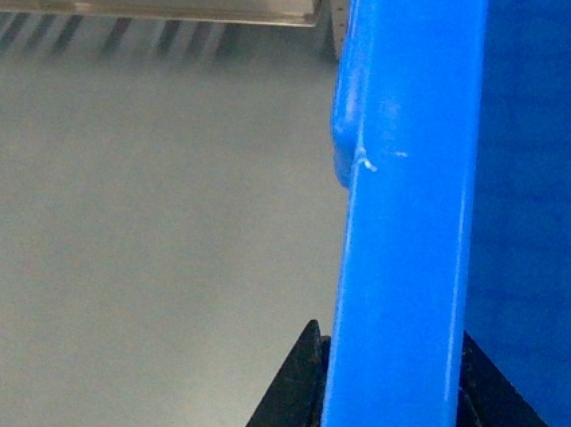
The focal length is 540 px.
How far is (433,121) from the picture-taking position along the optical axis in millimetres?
68

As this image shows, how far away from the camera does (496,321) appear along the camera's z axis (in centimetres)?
21.0

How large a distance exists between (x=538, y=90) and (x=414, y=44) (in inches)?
7.05

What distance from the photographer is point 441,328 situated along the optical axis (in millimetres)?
63

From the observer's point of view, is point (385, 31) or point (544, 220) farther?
point (544, 220)

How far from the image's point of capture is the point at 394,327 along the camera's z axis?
64 millimetres

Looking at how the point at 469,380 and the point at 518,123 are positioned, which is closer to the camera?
the point at 469,380

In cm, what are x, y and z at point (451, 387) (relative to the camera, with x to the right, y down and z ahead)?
(1.9, 2.0, 6.1)

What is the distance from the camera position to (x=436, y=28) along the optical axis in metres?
0.071

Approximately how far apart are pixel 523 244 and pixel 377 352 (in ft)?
0.562

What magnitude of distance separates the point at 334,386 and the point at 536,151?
0.619 feet

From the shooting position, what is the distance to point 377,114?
0.070 m

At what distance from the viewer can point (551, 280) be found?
0.672ft

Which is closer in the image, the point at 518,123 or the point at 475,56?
the point at 475,56

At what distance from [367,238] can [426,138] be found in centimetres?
1.5

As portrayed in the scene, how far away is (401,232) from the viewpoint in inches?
2.60

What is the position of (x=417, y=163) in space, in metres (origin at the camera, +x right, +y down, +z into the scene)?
(0.017, -0.006, 0.067)
